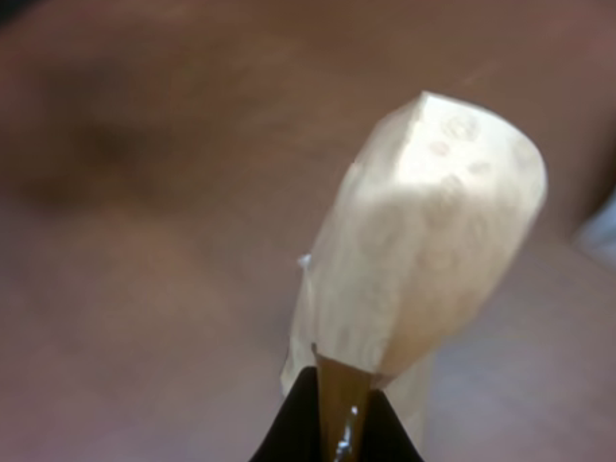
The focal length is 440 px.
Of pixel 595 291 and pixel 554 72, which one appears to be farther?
pixel 554 72

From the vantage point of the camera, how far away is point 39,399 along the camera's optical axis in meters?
0.263

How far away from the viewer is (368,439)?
65 millimetres

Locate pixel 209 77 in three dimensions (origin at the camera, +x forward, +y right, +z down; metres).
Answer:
(0.331, -0.072, -0.114)

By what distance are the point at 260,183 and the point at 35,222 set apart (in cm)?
14.8

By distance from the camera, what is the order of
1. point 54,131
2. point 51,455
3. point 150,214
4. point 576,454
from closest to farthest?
point 576,454
point 51,455
point 150,214
point 54,131

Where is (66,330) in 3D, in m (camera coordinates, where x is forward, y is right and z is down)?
(0.275, -0.143, 0.060)

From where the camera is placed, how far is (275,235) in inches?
11.21

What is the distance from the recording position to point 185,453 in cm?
24.6

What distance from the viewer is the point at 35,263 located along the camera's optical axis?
0.958 feet

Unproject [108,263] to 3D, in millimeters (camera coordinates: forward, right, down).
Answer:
(288, -124, 20)

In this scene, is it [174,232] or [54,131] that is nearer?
[174,232]

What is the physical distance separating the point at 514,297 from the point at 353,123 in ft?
0.520

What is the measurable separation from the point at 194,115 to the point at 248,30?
8.4cm

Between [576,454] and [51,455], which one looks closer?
[576,454]

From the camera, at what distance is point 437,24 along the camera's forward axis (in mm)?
333

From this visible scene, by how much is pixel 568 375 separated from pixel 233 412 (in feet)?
0.636

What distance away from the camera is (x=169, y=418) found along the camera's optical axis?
0.253 metres

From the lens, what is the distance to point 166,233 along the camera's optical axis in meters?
0.291

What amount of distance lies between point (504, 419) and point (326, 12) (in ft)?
1.034

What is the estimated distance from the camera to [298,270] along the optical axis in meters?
0.276

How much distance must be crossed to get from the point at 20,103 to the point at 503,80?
354mm

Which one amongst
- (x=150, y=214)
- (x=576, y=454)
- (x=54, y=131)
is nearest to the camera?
(x=576, y=454)
